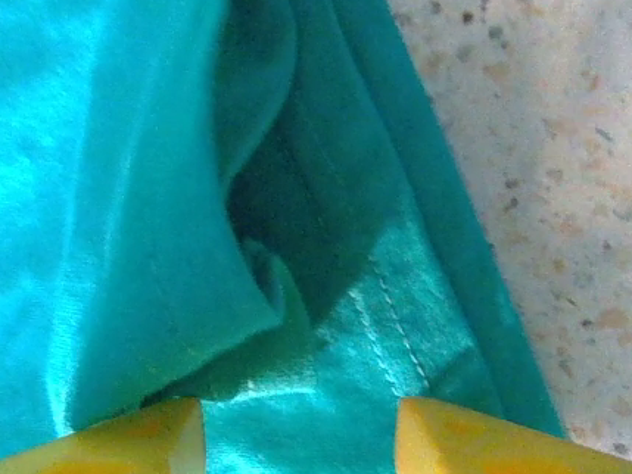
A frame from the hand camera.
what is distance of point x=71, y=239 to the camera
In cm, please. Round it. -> 11 centimetres from the camera.
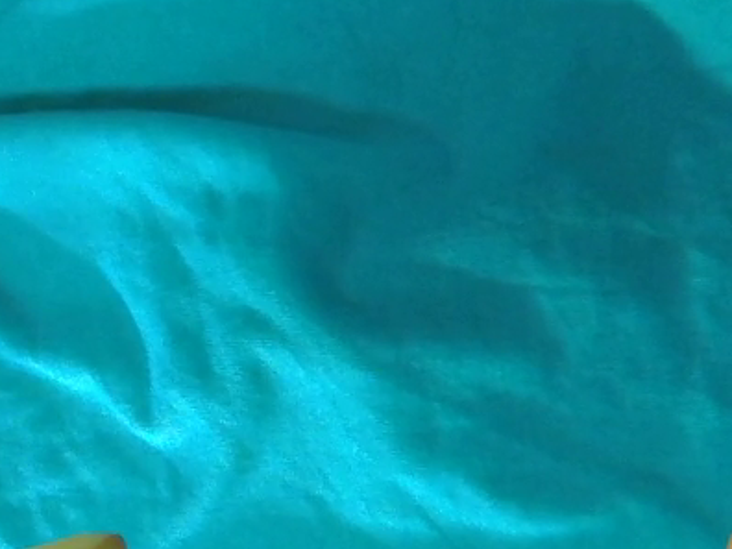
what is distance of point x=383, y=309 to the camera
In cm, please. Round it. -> 16 centimetres from the camera.
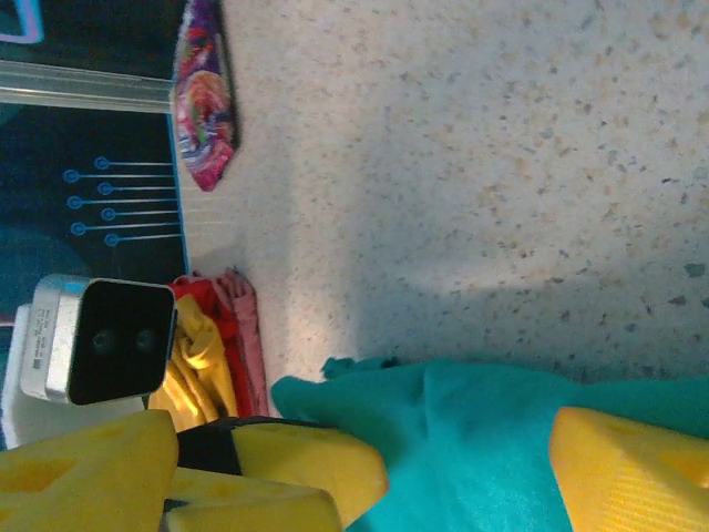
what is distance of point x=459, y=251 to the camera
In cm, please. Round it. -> 17 centimetres from the camera.
